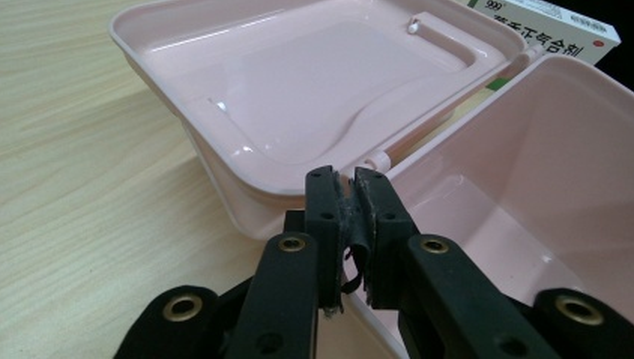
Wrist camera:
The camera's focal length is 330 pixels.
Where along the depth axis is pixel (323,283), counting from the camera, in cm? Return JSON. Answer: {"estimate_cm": 8.0}
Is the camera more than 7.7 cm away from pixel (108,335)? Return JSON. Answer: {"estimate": true}
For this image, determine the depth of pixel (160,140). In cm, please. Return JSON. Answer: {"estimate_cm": 25.7}
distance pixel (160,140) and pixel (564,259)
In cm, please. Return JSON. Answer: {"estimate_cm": 33.9}
